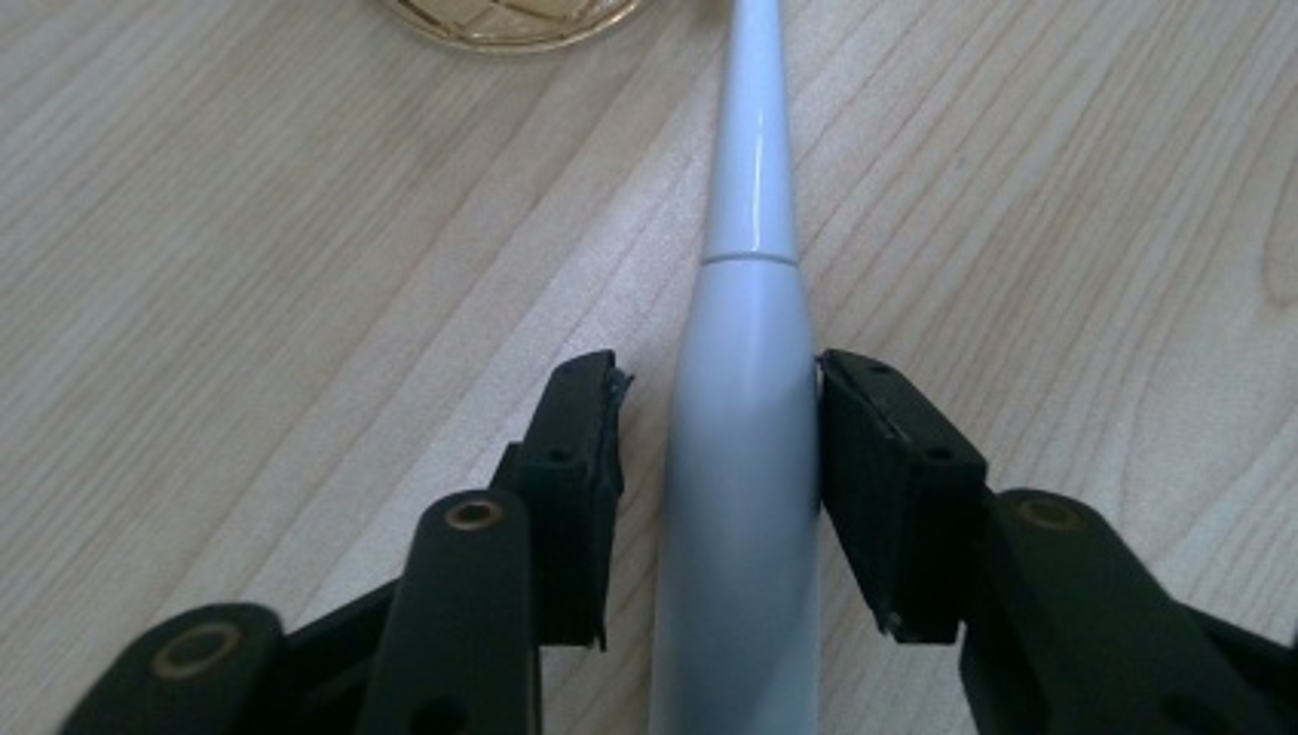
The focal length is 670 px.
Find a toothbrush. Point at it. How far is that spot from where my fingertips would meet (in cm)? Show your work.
Where the fingertips would meet: at (706, 411), depth ≈ 11.4 cm
Toothbrush: at (745, 384), depth ≈ 8.7 cm
Ahead = object depth − fingertip depth = 8.7 − 11.4 = -2.7 cm
Right of the fingertips ≈ 0.3 cm
Down from the fingertips ≈ -0.5 cm
Total distance = √(ahead² + right² + down²) = √((-2.7)² + 0.3² + (-0.5)²) = 2.8 cm
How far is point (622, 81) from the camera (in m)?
0.123
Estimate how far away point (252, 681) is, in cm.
5.1
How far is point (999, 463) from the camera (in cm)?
11.5
